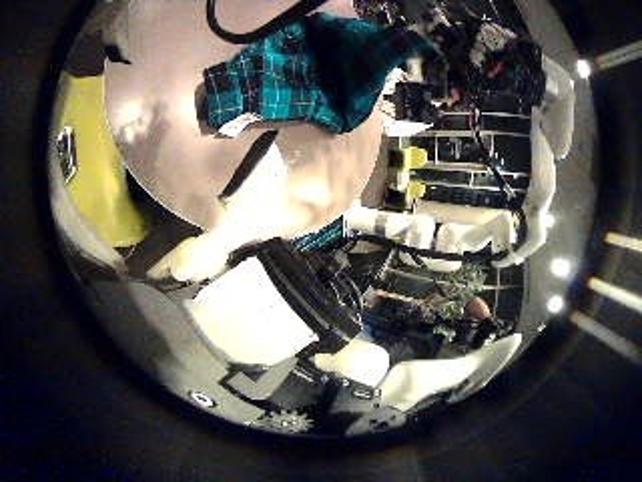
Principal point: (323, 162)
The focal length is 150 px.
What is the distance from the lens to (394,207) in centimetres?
295.2

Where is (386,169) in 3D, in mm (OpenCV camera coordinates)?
(1333, 150, 3082)

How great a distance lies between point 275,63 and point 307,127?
15.4 centimetres

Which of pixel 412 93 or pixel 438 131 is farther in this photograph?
pixel 438 131

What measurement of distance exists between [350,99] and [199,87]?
0.284 metres

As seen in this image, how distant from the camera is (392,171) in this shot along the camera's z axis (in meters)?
3.472

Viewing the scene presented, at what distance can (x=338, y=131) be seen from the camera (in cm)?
38.7

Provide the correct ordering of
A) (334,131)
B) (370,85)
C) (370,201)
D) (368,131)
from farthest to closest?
(370,201) > (368,131) > (334,131) > (370,85)

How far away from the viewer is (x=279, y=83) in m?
0.191

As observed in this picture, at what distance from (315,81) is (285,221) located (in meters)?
0.274

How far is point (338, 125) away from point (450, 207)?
13.565 ft

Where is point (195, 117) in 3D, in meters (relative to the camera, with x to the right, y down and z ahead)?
(-0.168, -0.059, 0.156)

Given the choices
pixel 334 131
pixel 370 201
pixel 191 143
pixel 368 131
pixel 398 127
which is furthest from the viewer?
pixel 370 201

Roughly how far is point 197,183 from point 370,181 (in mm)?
2493

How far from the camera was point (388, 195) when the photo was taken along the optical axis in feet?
11.102

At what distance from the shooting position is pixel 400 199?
3262mm

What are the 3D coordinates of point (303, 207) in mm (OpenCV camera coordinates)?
(-42, 98, 321)

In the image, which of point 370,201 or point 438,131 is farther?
point 438,131

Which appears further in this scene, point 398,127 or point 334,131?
point 398,127

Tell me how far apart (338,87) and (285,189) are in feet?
0.800

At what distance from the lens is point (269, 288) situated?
0.752ft

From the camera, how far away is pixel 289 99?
0.691 ft

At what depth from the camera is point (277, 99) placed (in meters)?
0.194
